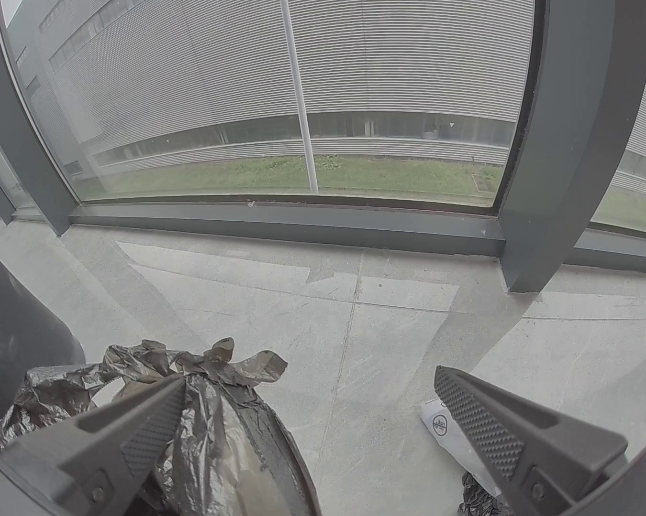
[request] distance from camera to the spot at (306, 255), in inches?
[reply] 18.4 in or so.
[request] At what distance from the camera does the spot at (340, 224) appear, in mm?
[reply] About 456 mm.
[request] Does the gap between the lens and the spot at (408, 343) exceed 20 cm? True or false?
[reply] True
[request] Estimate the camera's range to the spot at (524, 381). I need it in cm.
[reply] 25.4 cm.
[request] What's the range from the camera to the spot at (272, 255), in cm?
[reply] It's roughly 47.9 cm from the lens.
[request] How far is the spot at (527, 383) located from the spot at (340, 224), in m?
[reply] Straight line: 0.388 m.
